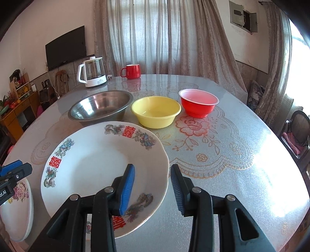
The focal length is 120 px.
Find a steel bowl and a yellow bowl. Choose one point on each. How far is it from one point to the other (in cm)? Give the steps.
Steel bowl: at (101, 106), depth ≈ 32.1 cm
Yellow bowl: at (156, 111), depth ≈ 31.8 cm
Offset in the image plane ≈ 16.3 cm
Depth offset = 32.1 - 31.8 = 0.3 cm
Straight-line distance = sqrt(offset in the image plane^2 + depth offset^2) = sqrt(16.3^2 + 0.3^2) = 16.3 cm
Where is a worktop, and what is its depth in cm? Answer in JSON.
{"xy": [242, 164], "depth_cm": 18.2}
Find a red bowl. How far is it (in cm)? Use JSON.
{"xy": [198, 104], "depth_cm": 26.3}
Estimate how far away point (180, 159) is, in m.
0.203
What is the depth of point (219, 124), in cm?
28.6
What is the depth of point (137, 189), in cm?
13.8
